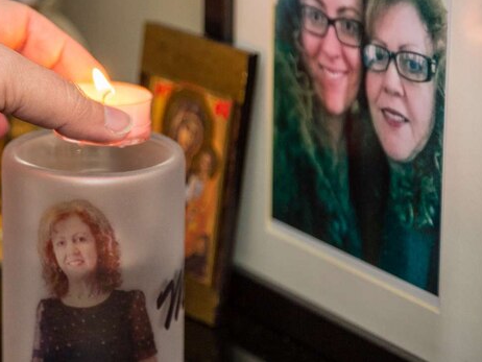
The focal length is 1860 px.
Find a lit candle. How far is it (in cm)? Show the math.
Position in the image: (123, 102)
Edge pixels: (93, 74), (151, 131)
Apparent size = √((151 - 93)² + (131 - 74)²) = 81 px
True size ≈ 3.2 cm
Distance = focal length × true size / apparent size = 1860 × 3.2 / 81 = 73.5 cm
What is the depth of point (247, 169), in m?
0.80
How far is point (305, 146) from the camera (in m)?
0.77
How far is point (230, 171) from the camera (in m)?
0.79
